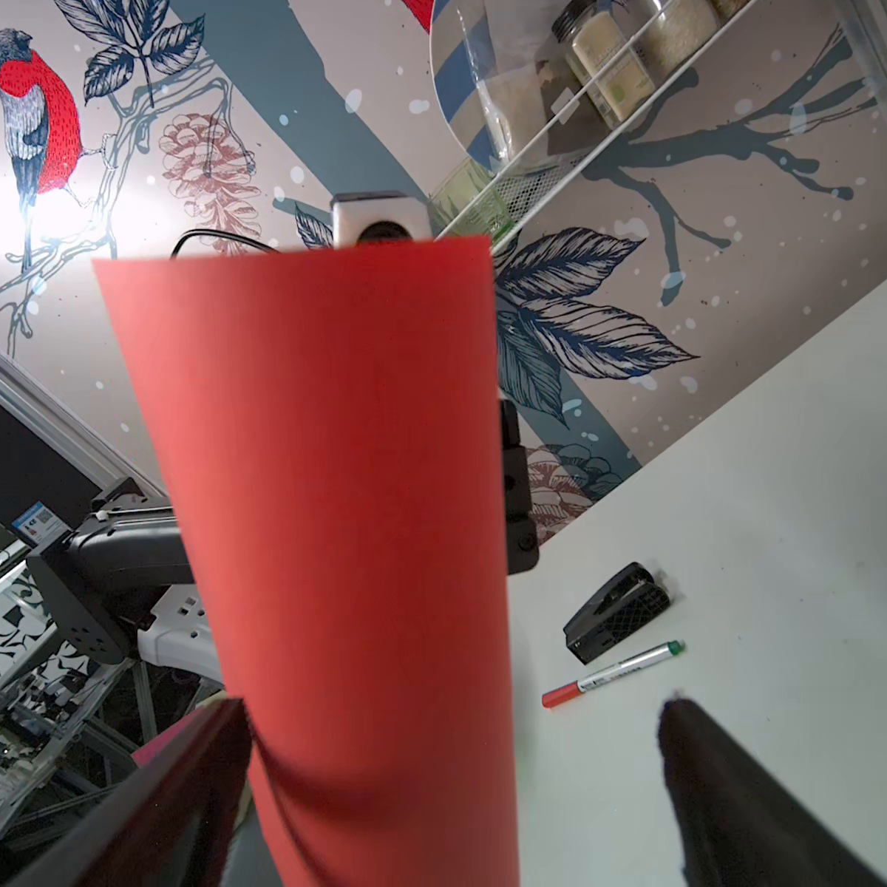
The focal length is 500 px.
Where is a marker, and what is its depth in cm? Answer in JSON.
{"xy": [659, 654], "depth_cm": 43.4}
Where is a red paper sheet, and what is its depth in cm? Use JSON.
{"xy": [314, 364], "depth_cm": 6.7}
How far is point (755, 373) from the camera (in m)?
0.679
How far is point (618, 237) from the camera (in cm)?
62.9
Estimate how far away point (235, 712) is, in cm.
9.0
